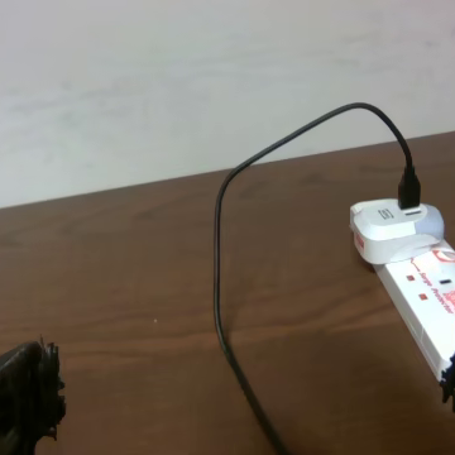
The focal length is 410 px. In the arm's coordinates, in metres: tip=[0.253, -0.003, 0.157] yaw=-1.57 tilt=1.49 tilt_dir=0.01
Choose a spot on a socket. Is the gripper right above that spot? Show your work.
Socket: at (439, 291)
Going straight down, the gripper lands: below the picture
Error right in the picture ≈ 0.123 m
Error up in the picture ≈ 0.177 m
Picture right, in the arm's axes = (cos(yaw), sin(yaw)) = (cos(-1.57), sin(-1.57)) = (0.001, -1.000)
Picture up, in the arm's axes = (-sin(yaw), cos(yaw)) = (1.000, 0.001)
Move = error right × picture right + error up × picture up = 0.123 × (0.001, -1.000) + 0.177 × (1.000, 0.001) = (0.177, -0.123) m
New position = tip + move = (0.253, -0.003) + (0.177, -0.123) = (0.430, -0.126) m
Length of the move = √(0.177² + (-0.123)²) = 0.216 m
Lined up (within 0.02 m)? 0.216 ≥ 0.02, so no
